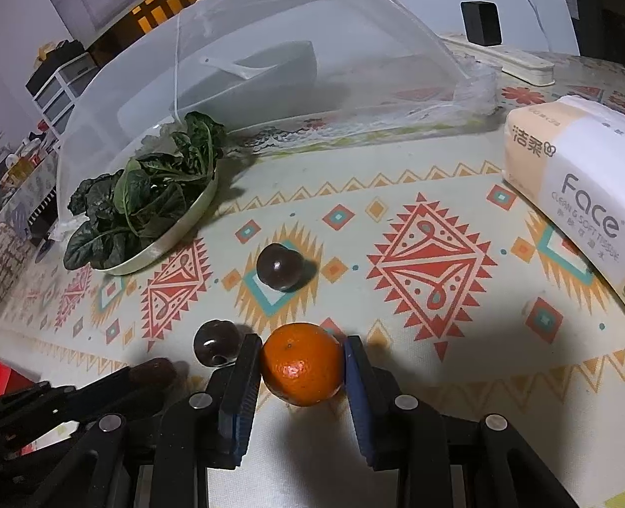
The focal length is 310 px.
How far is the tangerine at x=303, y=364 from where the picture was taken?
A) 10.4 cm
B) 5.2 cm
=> A)
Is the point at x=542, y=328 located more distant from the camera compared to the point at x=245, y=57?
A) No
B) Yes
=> A)
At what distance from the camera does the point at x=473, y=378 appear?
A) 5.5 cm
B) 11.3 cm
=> B)
